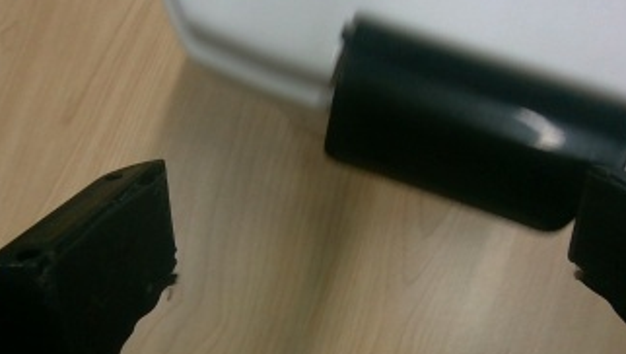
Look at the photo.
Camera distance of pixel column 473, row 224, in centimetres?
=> approximately 23.5 centimetres
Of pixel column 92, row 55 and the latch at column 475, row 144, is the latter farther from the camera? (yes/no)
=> no
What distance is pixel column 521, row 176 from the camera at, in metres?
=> approximately 0.099 metres
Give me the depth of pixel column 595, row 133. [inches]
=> approximately 3.6 inches
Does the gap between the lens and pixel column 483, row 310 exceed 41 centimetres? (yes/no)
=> no
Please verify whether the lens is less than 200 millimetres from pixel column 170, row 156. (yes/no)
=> no
